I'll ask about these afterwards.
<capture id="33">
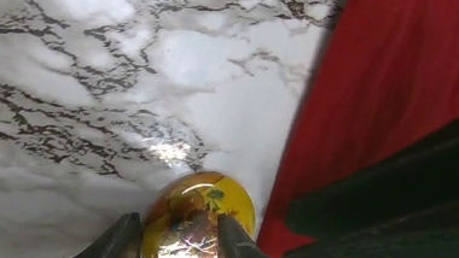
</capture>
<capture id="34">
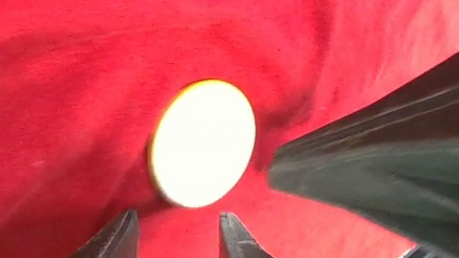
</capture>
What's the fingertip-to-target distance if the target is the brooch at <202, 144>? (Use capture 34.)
29 mm
